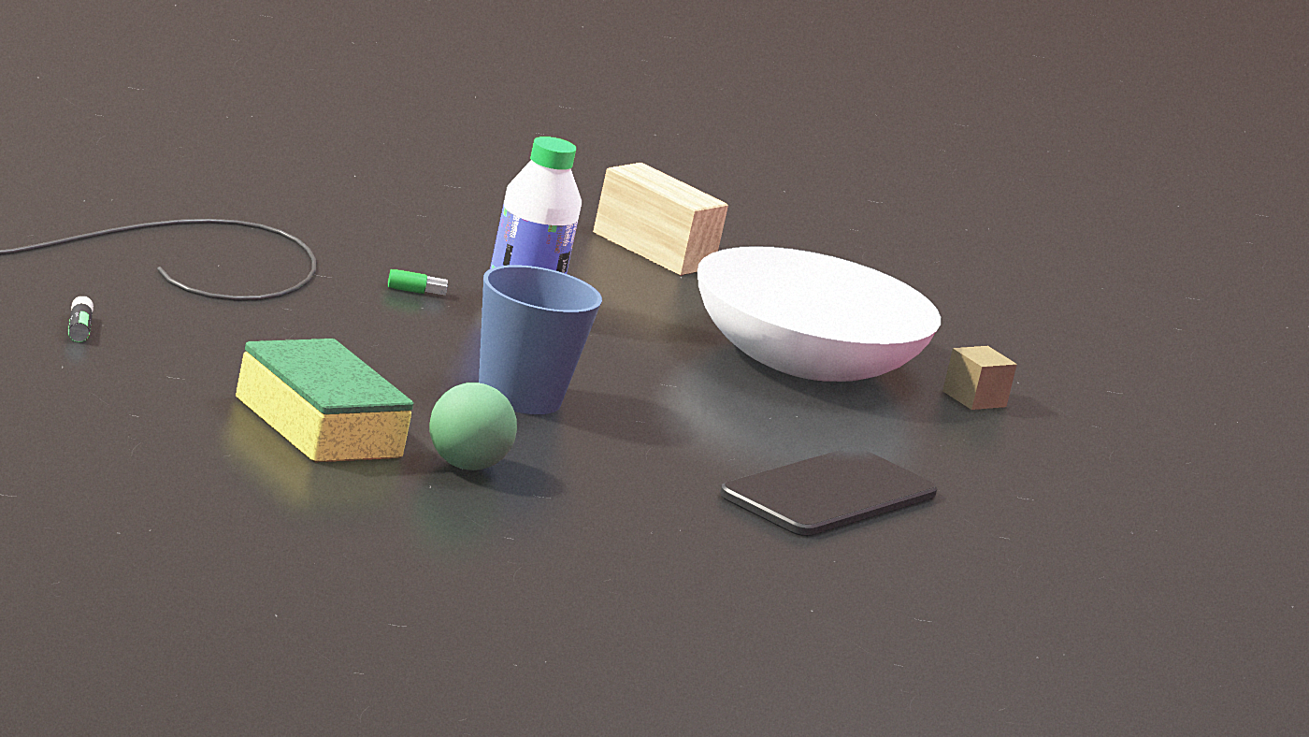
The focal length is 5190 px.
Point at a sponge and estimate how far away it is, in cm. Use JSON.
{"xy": [324, 399], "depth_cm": 332.5}
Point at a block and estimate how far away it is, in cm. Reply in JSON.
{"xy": [659, 217], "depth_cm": 381.7}
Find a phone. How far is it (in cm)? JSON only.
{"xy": [828, 491], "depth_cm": 344.7}
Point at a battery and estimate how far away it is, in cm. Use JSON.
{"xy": [80, 319], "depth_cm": 344.0}
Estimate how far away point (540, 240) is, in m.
3.632
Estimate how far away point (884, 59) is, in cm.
444.2
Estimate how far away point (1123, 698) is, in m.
3.245
